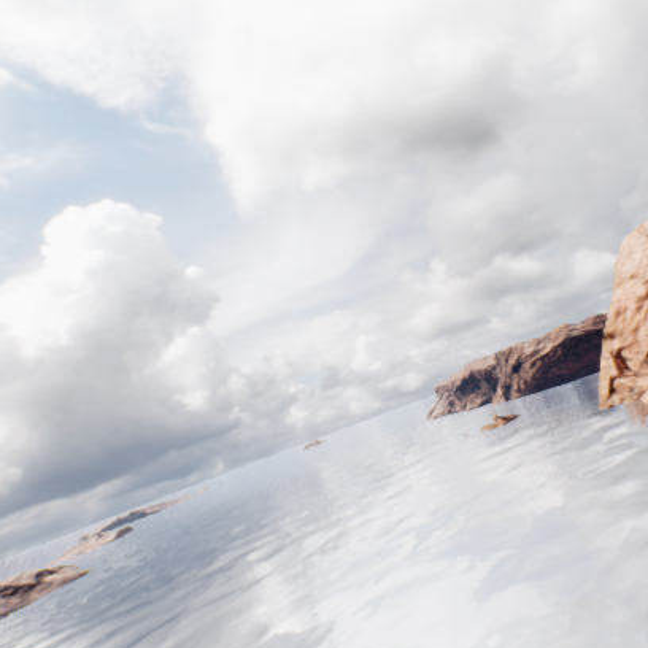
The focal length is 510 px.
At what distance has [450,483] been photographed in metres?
70.4

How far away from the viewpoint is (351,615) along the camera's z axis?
3952 centimetres

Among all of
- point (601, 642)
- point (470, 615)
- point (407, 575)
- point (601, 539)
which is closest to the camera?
point (601, 642)

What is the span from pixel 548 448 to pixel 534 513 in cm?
2596

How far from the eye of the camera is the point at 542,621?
27.4 meters

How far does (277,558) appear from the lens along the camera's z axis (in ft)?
223

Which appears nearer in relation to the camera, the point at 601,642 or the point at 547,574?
the point at 601,642

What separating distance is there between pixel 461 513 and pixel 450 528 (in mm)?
3907

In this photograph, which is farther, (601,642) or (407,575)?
(407,575)

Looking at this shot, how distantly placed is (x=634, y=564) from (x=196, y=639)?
3860cm

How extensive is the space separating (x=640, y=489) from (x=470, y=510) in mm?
18392

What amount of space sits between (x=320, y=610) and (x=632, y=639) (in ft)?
86.7

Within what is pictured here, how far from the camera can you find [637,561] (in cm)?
2924

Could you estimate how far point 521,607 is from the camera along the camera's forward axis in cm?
2979

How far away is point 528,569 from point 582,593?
20.0 feet

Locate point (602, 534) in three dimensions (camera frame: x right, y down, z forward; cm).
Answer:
(2000, 1493, 3470)

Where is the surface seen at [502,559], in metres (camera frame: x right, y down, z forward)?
(13.73, 17.73, 37.80)

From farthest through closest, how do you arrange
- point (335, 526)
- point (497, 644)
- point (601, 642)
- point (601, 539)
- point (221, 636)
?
point (335, 526) > point (221, 636) > point (601, 539) > point (497, 644) > point (601, 642)

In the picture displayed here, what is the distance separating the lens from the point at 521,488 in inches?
2132

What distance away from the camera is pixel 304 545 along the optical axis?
68.8 metres

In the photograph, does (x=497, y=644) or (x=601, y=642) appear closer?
(x=601, y=642)

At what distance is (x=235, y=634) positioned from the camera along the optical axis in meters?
46.1

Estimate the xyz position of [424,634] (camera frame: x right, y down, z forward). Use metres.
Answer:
(6.49, 19.10, 31.75)
